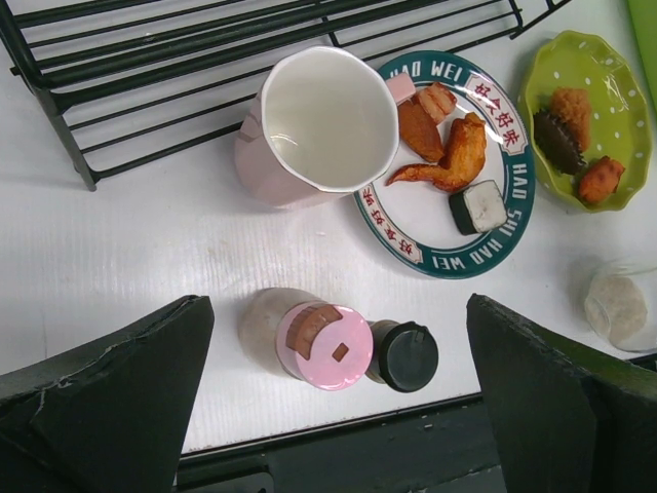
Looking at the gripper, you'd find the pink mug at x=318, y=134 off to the left in this shot.
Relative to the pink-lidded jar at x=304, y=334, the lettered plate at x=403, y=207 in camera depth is farther.
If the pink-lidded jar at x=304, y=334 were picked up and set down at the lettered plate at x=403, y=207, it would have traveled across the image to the right.
